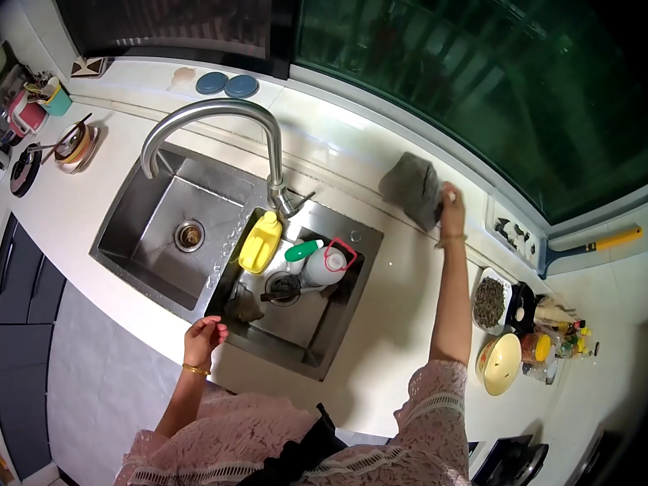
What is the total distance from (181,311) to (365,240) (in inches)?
19.98

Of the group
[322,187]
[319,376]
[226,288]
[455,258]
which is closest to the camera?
[455,258]

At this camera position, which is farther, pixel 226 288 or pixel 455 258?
pixel 226 288

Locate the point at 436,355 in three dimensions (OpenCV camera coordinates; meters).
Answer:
(0.189, 0.182, 0.351)

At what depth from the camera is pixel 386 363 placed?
1.918 ft

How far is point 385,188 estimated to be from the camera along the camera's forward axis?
18.71 inches

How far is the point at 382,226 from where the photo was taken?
66.9 cm

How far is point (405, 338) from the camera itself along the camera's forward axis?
0.606 meters

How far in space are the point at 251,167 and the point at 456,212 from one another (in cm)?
51.2

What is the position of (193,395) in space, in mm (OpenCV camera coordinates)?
(-218, 265, 328)

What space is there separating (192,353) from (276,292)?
40.9cm

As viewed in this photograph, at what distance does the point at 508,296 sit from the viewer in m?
0.711

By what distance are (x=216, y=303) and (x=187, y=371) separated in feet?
1.243

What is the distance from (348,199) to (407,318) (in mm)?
359

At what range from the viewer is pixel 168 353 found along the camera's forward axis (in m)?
0.490

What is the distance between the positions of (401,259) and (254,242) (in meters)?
0.387

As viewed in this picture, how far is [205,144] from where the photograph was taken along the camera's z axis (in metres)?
0.634

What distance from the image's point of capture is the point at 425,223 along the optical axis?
45.9 cm

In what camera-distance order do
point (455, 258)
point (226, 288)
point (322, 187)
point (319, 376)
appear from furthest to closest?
point (226, 288)
point (322, 187)
point (319, 376)
point (455, 258)

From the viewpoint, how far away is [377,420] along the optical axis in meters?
0.526

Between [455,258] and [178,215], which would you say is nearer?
[455,258]

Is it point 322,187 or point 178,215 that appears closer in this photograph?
point 322,187

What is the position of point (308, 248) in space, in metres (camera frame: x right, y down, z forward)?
(-0.035, 0.012, 0.584)
